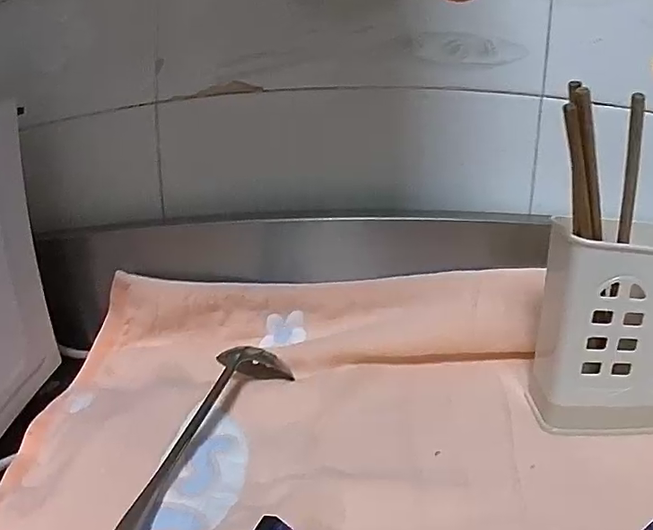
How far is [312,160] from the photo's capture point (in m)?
0.474

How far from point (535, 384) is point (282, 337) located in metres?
0.214

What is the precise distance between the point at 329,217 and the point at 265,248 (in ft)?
0.198

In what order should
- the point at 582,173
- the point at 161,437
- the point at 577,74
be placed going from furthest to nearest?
the point at 577,74 → the point at 161,437 → the point at 582,173

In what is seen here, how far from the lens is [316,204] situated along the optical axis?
1.596ft

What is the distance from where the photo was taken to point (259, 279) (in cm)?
48.5

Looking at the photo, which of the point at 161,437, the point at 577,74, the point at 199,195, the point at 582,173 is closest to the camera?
the point at 582,173

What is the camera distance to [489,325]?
1.451 feet

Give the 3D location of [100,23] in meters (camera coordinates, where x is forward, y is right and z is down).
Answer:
(0.444, -0.215, -0.225)

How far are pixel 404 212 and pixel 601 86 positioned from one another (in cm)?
20.6

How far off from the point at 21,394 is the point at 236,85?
307 millimetres

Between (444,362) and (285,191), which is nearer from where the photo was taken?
(444,362)

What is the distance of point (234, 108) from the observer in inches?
18.26

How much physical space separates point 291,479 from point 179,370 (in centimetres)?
16.3

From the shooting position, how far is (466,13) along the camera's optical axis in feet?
1.373

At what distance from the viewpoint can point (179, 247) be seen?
48.3 centimetres

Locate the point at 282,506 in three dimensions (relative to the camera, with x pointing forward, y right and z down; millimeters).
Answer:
(297, -30, 136)

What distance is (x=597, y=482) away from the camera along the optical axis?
29.7 cm

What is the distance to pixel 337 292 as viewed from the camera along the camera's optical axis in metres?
0.474

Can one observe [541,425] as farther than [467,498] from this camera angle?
Yes

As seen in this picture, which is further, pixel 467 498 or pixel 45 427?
pixel 45 427

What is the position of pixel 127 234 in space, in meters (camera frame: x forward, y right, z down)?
(0.484, -0.182, -0.034)

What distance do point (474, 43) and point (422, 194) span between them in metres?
0.139
